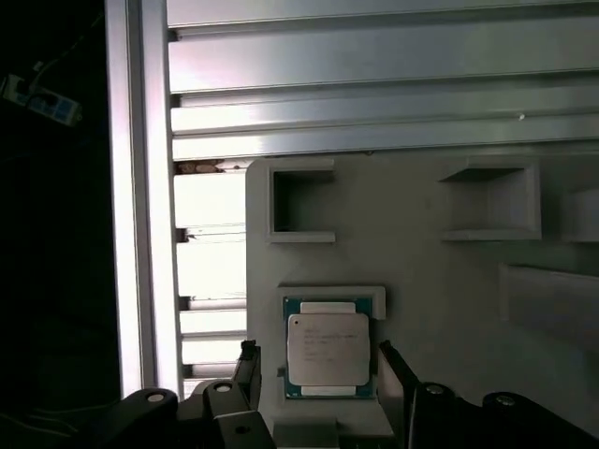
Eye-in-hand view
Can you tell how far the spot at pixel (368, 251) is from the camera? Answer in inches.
8.2in.

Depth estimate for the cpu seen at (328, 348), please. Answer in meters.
Estimated at 0.193m.

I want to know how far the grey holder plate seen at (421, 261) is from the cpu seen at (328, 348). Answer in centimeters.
The distance is about 7.0cm.

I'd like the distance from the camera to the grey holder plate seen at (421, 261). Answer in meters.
The grey holder plate seen at (421, 261) sits about 0.206m away.

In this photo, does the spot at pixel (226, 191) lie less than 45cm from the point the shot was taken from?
Yes.

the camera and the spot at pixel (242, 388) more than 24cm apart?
No.

